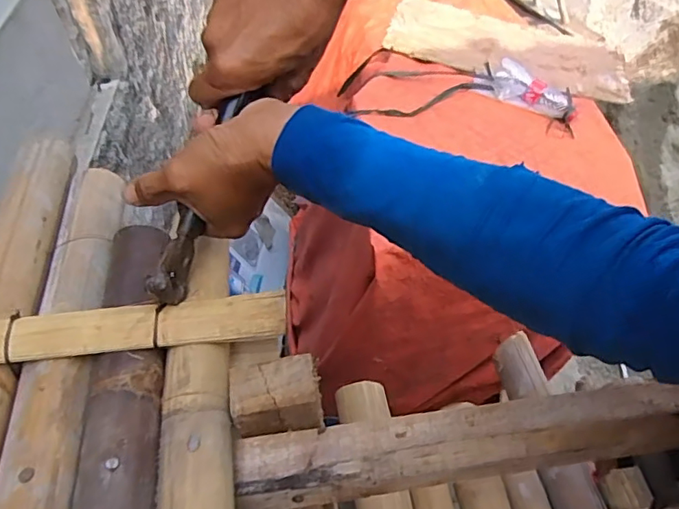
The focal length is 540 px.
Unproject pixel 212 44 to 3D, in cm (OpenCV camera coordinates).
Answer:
(-8.8, -14.6, 38.0)

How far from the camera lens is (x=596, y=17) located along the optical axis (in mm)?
2317

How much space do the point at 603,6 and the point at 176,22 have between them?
1950 mm

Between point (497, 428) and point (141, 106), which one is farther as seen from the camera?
point (141, 106)

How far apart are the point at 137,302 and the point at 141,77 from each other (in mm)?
1844

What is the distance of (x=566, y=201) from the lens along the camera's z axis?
29.6 cm

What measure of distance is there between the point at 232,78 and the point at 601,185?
1.10 metres

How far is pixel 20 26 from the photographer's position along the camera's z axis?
1.58 metres

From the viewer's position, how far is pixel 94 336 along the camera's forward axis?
0.38 metres

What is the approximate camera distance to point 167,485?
323 millimetres

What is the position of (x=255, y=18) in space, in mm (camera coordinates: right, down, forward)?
(-57, -161, 369)

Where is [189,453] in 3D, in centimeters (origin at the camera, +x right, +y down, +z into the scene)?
(-9.2, 12.2, 33.4)

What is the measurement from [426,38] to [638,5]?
1.37 metres

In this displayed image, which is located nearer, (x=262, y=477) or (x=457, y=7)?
(x=262, y=477)

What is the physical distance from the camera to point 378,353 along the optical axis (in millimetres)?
1334

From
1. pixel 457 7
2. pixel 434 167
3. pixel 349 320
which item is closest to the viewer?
pixel 434 167

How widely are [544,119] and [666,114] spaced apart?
57.19 inches

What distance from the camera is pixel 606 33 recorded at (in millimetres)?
2245

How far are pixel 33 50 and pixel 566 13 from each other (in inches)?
84.25

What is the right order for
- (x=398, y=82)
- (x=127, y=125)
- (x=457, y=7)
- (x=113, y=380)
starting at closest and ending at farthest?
1. (x=113, y=380)
2. (x=398, y=82)
3. (x=457, y=7)
4. (x=127, y=125)

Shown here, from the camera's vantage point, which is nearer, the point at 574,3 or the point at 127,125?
the point at 127,125

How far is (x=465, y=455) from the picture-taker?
1.256 feet

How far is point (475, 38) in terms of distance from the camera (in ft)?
5.00
